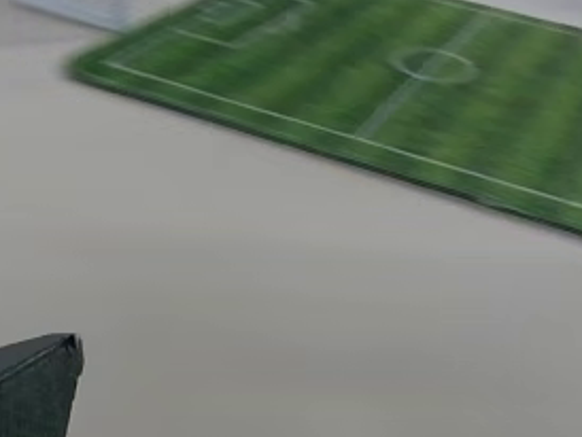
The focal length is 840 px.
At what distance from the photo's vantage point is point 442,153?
286 millimetres

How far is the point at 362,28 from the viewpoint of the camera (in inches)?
15.06

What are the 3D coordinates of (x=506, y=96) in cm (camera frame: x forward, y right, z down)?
(33.4, 8.4, -4.7)

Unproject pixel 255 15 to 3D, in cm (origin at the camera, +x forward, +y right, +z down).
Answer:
(38.3, -1.5, -8.9)

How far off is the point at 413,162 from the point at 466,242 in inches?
1.76

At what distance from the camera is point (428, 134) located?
0.978ft

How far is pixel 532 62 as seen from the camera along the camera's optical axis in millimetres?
370

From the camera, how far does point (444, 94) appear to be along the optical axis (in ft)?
1.078

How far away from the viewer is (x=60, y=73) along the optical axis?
319 mm

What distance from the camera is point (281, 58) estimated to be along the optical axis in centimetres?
34.4

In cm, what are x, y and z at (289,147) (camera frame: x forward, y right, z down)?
(28.4, 0.0, -2.3)

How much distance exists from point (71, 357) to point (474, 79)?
0.898 ft

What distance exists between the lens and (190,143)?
0.924ft

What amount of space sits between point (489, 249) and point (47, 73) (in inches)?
6.96

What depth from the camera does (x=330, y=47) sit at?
35.9cm
